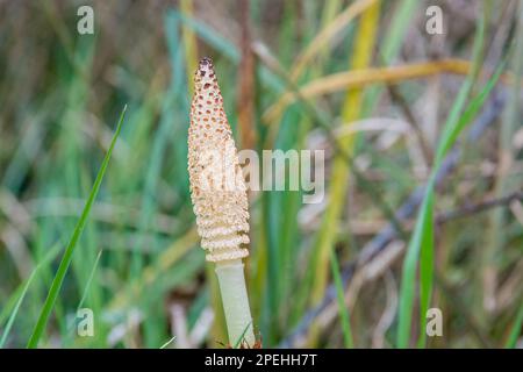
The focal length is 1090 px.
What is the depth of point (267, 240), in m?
0.504
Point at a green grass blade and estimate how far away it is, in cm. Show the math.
Location: (427, 207)
Endpoints: (399, 347), (482, 19)
Size in pixels = sqrt((482 - 399)**2 + (347 - 19)**2) = 338 px
Physical size ~ 12.2 cm
Distance = focal length * physical size / size in pixels = 1090 * 12.2 / 338 = 39.3 cm
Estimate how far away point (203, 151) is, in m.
0.288
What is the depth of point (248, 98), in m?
0.494
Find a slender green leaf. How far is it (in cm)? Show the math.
Location: (71, 244)
Endpoints: (31, 347), (124, 107)
Size in pixels = sqrt((124 - 31)**2 + (347 - 107)**2) = 257 px
Physical size ~ 8.0 cm
Distance = focal length * physical size / size in pixels = 1090 * 8.0 / 257 = 33.9 cm
